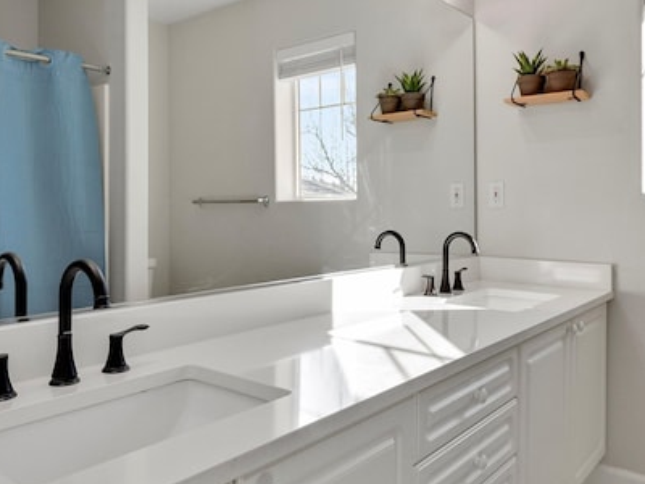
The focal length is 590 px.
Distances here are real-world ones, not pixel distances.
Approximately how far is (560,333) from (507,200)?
830 mm

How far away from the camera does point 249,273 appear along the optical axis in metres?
1.69

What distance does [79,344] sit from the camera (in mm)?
1273

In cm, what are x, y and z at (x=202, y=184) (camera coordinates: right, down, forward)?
(-30, -15, 152)

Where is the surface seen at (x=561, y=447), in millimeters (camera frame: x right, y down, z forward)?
(808, 691, 2010)

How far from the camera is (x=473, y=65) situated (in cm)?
268

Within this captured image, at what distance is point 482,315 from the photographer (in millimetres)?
1868

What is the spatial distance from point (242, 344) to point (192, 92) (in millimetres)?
641

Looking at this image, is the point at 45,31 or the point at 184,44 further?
the point at 184,44

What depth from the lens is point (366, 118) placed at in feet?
7.04

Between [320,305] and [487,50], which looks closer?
[320,305]

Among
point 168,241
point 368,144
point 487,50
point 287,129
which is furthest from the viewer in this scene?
point 487,50

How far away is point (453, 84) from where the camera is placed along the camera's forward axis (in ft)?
8.42

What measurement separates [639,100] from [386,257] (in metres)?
1.17

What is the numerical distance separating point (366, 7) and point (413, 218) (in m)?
0.83

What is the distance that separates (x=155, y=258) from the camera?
1442 mm

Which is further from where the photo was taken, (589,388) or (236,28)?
(589,388)

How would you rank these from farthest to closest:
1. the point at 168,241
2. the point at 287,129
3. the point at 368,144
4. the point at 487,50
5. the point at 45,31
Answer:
the point at 487,50, the point at 368,144, the point at 287,129, the point at 168,241, the point at 45,31

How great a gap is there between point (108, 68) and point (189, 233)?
429 millimetres

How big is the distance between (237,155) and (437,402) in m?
0.82

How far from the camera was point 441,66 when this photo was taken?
2.48 metres

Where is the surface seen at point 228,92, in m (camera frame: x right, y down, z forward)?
(-0.26, -0.41, 1.61)

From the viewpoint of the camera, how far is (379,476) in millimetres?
1166
